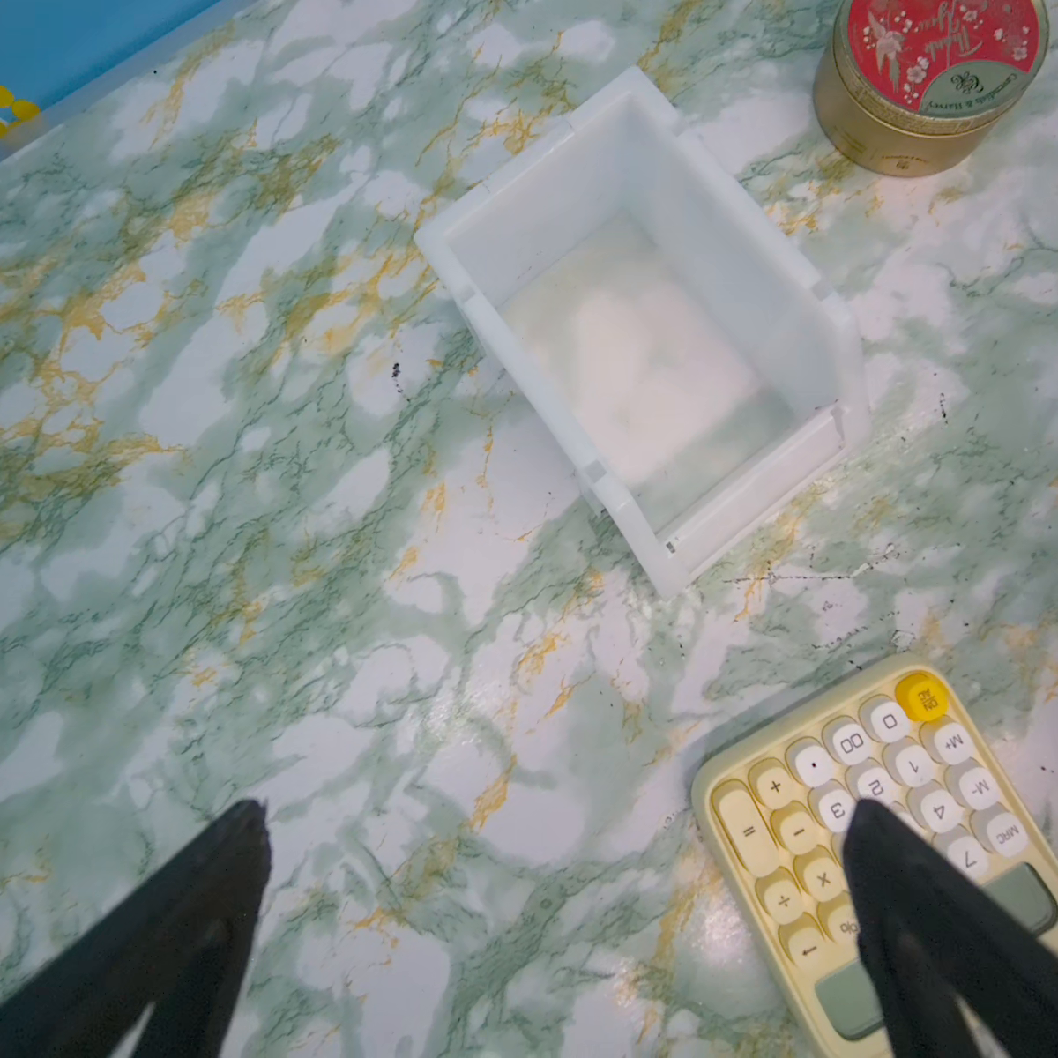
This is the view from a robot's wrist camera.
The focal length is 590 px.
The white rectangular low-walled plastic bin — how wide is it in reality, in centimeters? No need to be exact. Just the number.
12
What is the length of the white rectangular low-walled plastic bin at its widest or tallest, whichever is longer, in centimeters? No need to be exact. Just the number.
18
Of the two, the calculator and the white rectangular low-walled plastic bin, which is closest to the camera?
calculator
